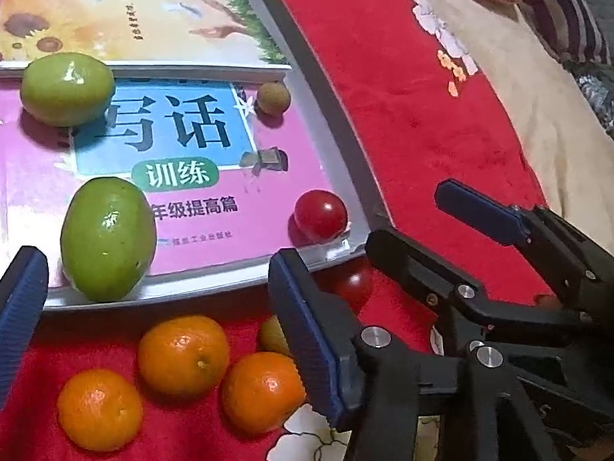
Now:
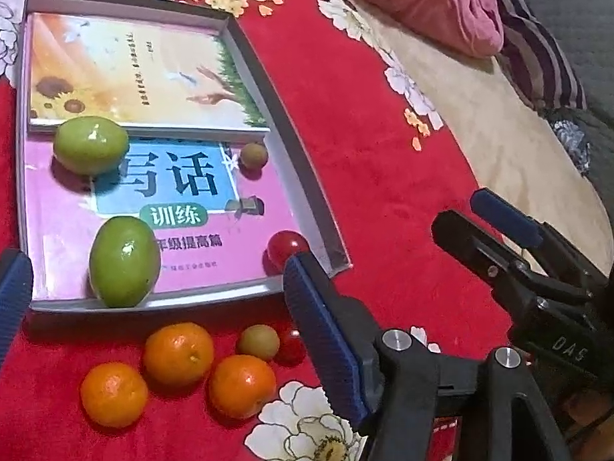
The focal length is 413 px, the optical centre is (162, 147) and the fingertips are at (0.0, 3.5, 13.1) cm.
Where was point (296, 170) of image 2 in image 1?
[325, 115]
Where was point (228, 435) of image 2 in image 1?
[247, 450]
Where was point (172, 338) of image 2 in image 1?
[172, 338]
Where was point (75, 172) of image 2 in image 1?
[49, 123]
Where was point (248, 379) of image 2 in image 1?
[270, 383]
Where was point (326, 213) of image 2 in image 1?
[363, 165]
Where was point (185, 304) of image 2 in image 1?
[191, 291]
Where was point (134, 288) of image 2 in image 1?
[119, 273]
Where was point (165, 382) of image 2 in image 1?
[166, 392]
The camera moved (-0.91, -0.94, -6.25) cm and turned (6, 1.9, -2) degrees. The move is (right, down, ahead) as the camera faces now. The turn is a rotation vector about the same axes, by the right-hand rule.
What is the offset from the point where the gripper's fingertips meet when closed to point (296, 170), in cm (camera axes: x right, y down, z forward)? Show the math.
Match in image 1: (325, 115)
Lens distortion: too large to triangulate
Estimated depth ≈ 34.2 cm
Right of the camera ≈ 11.6 cm
Down from the camera ≈ 1.9 cm
From the fingertips = (right, down, depth) - fingertips = (11.6, 1.9, 34.2) - (0.0, 3.5, 13.1) = (11.6, -1.6, 21.1) cm
Is that point where the fingertips would close? no
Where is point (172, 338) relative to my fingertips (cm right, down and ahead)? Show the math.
Match in image 1: (172, 338)
Lens distortion: large, but it has little effect on this depth
With the camera's turn undone = (172, 338) rotated by (-6, -1.9, 2) degrees = (151, 393)
Shift in y = 393 - 338 = 55 px
Pixels from centre = 393 - 147 = 246 px
Depth = (focal length * move down - pixels from centre * move ahead) / shift = (413 * (-0.94) - 246 * (-6.25)) / 55 = (-388.22 - (-1537.5)) / 55 = 1149.28 / 55 = 20.9 cm
Right of the camera ≈ 0.5 cm
Down from the camera ≈ 10.4 cm
From the fingertips = (right, down, depth) - fingertips = (0.5, 10.4, 20.9) - (0.0, 3.5, 13.1) = (0.5, 6.9, 7.8) cm
Is that point where the fingertips would close? no
